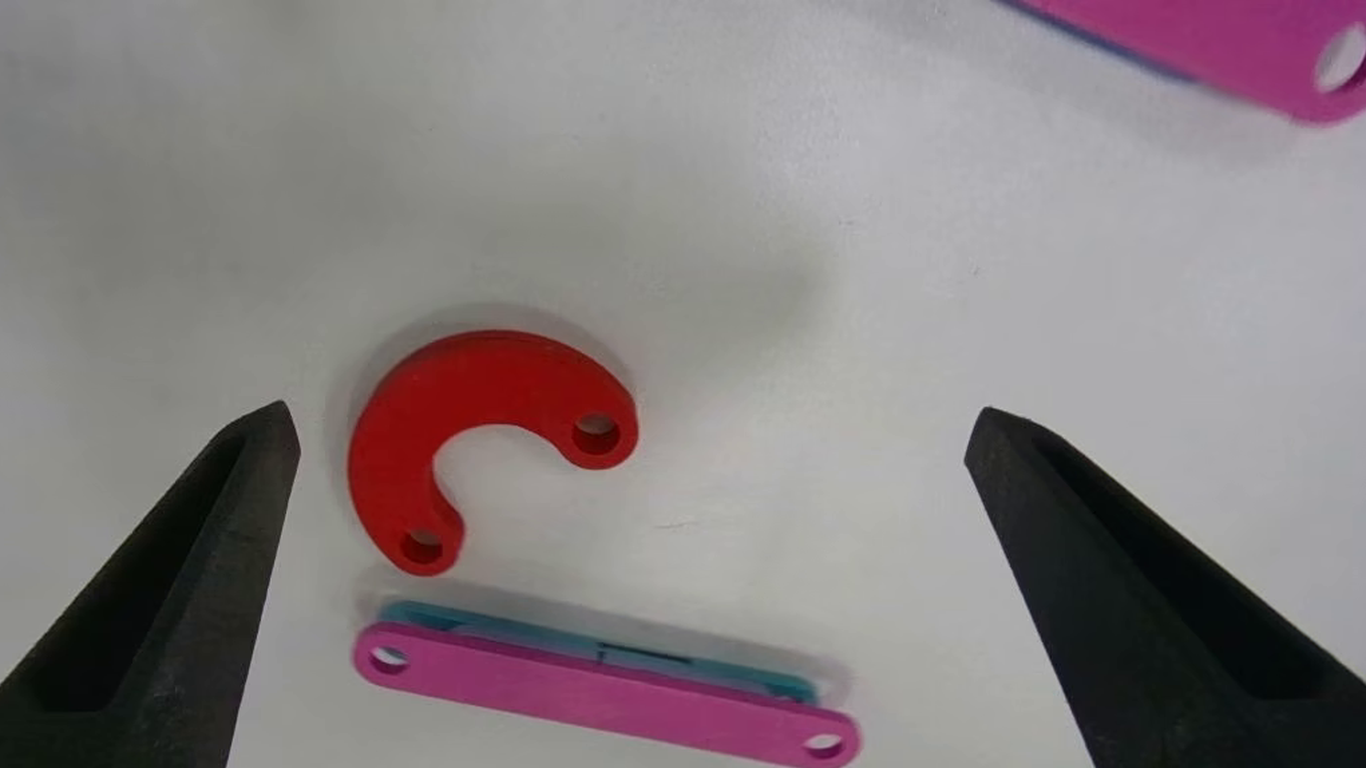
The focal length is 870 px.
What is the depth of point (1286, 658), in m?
0.078
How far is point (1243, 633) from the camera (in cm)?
8.1
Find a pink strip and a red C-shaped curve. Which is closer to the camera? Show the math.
Pink strip: pixel (471, 670), depth ≈ 21.4 cm
Red C-shaped curve: pixel (490, 376), depth ≈ 17.9 cm
Compare the depths: 17.9 < 21.4
Answer: red C-shaped curve
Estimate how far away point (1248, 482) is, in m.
0.188
